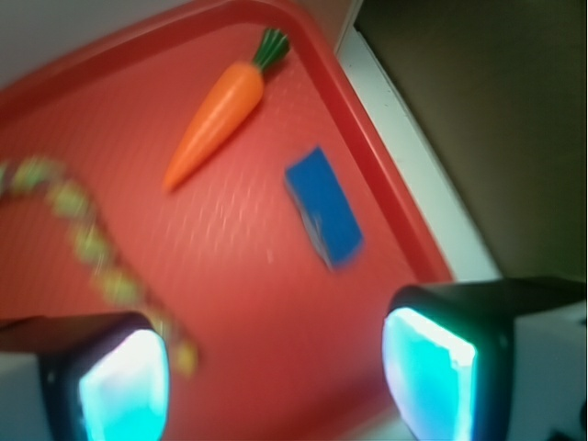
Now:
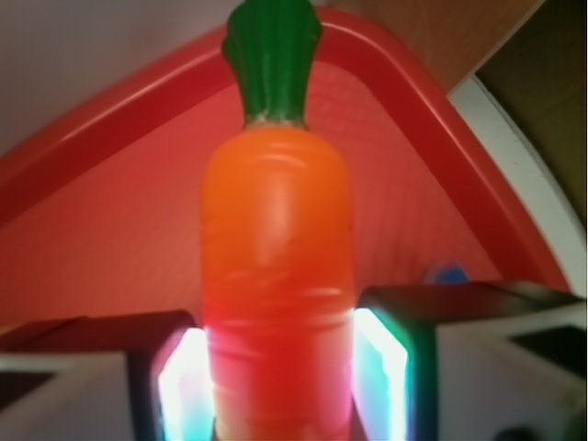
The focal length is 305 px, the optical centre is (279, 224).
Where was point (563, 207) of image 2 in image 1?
[419, 123]
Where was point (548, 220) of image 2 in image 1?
[404, 129]
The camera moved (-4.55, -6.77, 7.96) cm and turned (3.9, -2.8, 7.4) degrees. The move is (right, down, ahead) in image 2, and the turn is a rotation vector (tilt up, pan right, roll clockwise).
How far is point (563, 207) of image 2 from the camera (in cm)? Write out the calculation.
In image 1: (419, 123)
Lens distortion: too large to triangulate
Depth: about 15.2 cm
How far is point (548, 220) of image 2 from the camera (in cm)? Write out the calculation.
In image 1: (404, 129)
Lens distortion: too large to triangulate
Depth: about 15.0 cm
